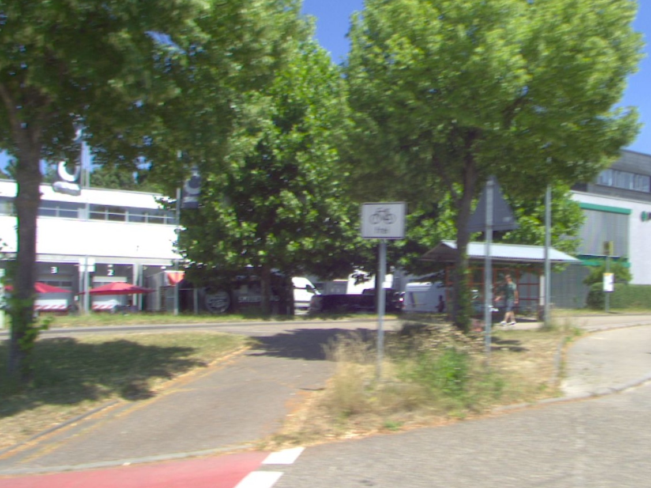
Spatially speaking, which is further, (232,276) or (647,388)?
(232,276)

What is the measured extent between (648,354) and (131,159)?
11470mm

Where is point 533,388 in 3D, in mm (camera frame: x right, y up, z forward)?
(2718, -1805, 7151)

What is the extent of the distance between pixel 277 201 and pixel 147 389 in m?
11.1

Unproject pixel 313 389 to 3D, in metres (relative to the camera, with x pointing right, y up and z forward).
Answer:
(-0.16, -1.97, 7.86)

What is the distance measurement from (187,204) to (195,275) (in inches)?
153

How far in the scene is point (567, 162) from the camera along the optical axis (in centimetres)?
1122

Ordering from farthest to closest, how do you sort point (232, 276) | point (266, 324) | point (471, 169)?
1. point (232, 276)
2. point (266, 324)
3. point (471, 169)

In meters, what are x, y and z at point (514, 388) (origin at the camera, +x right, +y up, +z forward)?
(2.43, -1.78, 7.08)

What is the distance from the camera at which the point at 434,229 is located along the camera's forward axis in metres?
21.3

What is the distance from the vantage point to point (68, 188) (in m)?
18.9

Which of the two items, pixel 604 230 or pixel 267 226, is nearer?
pixel 267 226

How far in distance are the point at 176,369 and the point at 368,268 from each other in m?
12.9

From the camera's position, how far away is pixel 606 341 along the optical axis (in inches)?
588

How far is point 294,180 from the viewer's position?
19.5 meters

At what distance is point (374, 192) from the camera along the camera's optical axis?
12339mm

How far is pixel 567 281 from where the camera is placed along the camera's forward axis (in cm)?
3332

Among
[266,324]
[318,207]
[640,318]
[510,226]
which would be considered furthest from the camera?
[640,318]

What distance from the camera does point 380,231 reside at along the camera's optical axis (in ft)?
23.9

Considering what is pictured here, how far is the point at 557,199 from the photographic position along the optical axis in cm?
2400

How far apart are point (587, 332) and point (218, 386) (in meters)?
13.0

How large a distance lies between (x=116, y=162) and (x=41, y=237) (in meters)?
3.23

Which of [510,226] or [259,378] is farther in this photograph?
[259,378]
